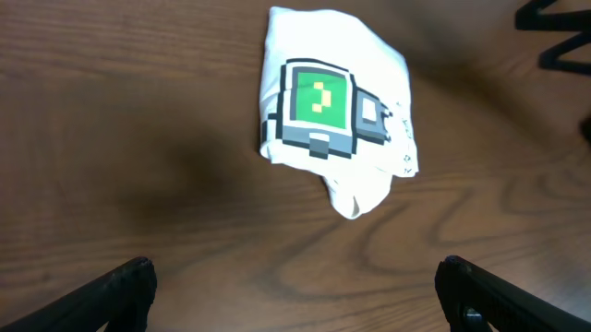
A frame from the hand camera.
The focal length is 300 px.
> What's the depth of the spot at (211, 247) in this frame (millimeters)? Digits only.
257
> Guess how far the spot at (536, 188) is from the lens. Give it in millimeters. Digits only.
427
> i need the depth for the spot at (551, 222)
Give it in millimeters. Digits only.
409
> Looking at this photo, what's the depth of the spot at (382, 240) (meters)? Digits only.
0.314
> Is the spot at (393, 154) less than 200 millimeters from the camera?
nope
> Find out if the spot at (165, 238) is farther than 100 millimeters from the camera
yep
